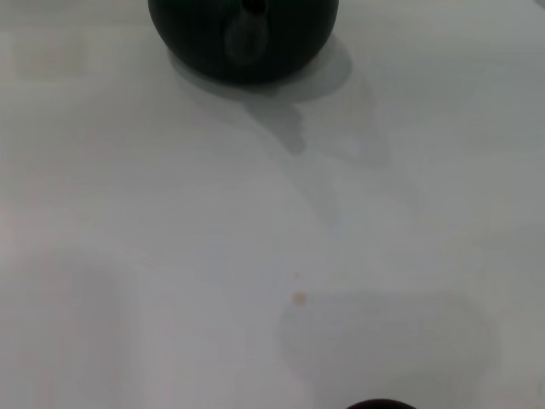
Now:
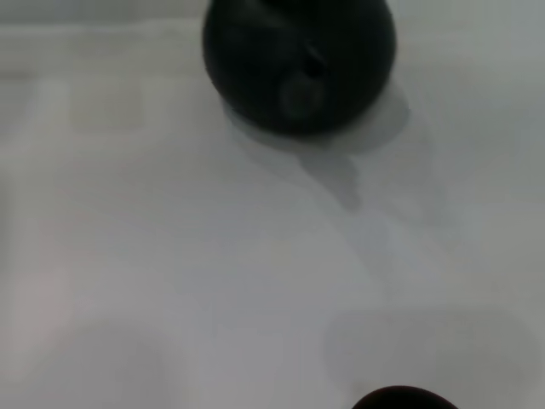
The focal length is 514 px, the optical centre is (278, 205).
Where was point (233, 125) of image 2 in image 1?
[179, 75]
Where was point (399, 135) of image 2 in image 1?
[342, 85]
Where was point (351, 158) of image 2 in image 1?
[296, 106]
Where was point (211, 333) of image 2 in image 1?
[162, 265]
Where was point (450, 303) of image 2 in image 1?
[388, 233]
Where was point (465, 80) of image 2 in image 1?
[404, 36]
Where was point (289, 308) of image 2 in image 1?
[237, 241]
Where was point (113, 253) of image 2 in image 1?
[60, 195]
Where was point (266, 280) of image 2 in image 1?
[216, 217]
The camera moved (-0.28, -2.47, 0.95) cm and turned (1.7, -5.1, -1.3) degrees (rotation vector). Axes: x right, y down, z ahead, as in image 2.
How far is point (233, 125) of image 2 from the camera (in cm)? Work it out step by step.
In image 1: (179, 75)
Lens distortion: small
Corrected for the turn = (179, 75) rotated by (-1.7, 5.1, 1.3) degrees = (229, 91)
Shift in y = 91 - 125 = -34 px
Pixels from centre = 91 - 205 = -114 px
Depth = (focal length * move down - pixels from centre * move ahead) / shift = (514 * (-2.47) - (-114) * 0.95) / (-34) = (-1269.58 - (-108.3)) / (-34) = -1161.28 / (-34) = 34.2 cm
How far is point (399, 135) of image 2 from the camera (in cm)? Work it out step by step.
In image 1: (342, 85)
Lens distortion: small
Corrected for the turn = (342, 85) rotated by (-1.7, 5.1, 1.3) degrees = (391, 101)
Shift in y = 101 - 135 = -34 px
Pixels from centre = 101 - 205 = -104 px
Depth = (focal length * move down - pixels from centre * move ahead) / shift = (514 * (-2.47) - (-104) * 0.95) / (-34) = (-1269.58 - (-98.8)) / (-34) = -1170.78 / (-34) = 34.4 cm
